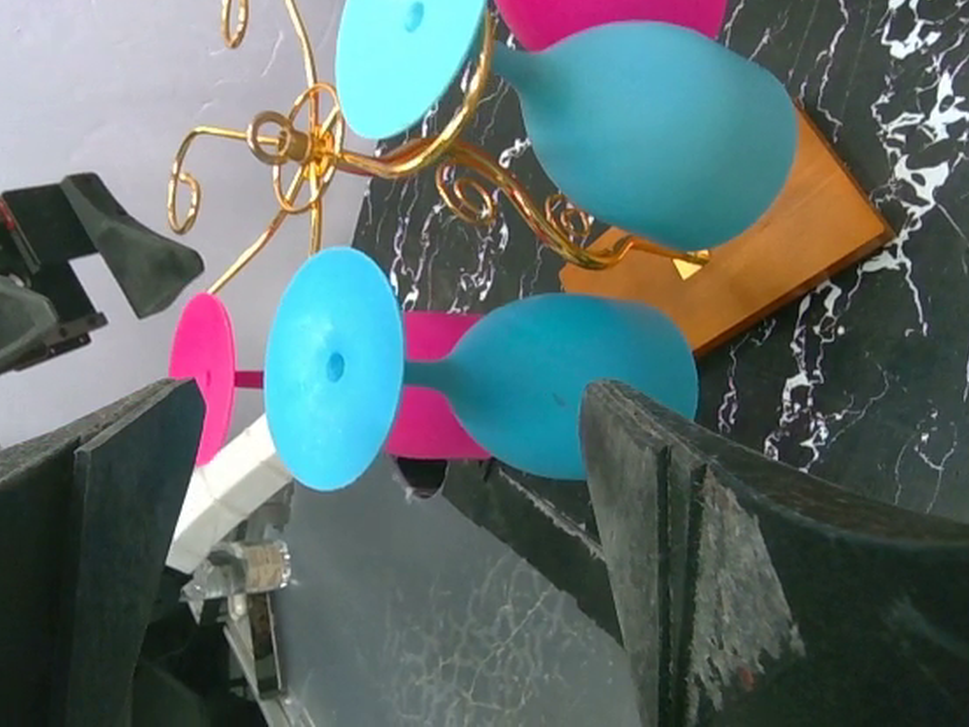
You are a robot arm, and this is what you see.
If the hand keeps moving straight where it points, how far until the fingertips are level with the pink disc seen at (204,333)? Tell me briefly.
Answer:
The pink disc seen at (204,333): 10.3 centimeters.
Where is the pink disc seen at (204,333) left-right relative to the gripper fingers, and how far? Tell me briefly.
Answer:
Best guess: 8.5 centimeters to the left.
